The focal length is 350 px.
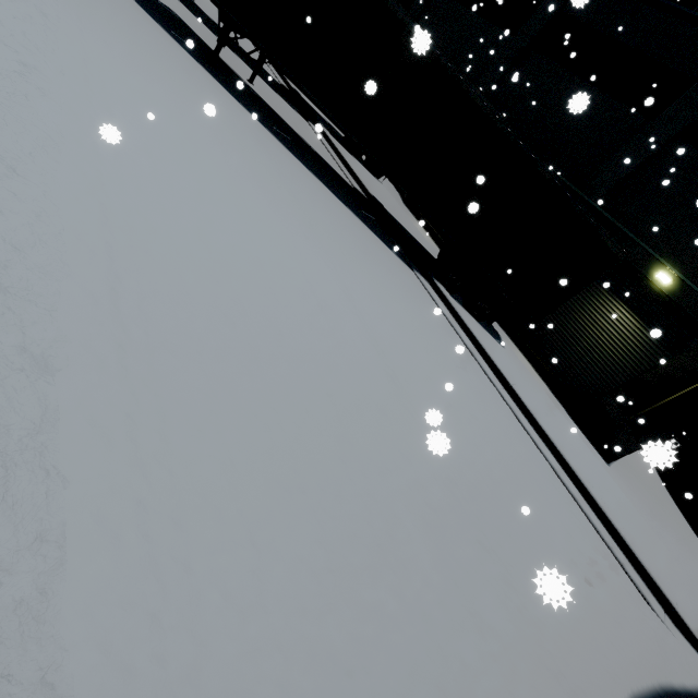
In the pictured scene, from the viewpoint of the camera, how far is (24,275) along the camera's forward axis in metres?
2.62

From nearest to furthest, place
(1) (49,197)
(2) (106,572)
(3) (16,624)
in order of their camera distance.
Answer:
1. (3) (16,624)
2. (2) (106,572)
3. (1) (49,197)

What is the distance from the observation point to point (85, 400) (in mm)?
2414

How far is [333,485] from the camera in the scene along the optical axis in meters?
3.37

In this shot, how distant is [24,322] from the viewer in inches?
95.3

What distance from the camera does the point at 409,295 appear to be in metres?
8.88

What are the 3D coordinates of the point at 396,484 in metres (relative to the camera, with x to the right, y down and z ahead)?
(0.54, 1.54, 3.96)

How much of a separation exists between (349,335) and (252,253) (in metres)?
1.89

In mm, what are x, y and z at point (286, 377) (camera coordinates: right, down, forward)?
(-699, 322, 3889)

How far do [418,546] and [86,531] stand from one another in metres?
2.90

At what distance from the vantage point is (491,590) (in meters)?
3.89

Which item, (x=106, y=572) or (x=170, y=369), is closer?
(x=106, y=572)

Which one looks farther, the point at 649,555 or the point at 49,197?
the point at 649,555

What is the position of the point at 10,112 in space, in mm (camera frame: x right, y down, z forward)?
(-3442, -2400, 3547)

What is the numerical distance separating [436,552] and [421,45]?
4.48 meters

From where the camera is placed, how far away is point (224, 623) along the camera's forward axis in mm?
2135

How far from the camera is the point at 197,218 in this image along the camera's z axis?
474 cm

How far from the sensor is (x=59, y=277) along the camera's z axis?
9.36 feet

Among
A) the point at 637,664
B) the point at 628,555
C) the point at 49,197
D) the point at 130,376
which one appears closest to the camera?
the point at 130,376

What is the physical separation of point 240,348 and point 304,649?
8.51 feet

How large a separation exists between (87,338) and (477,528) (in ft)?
15.4

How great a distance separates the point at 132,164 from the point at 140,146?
619 mm
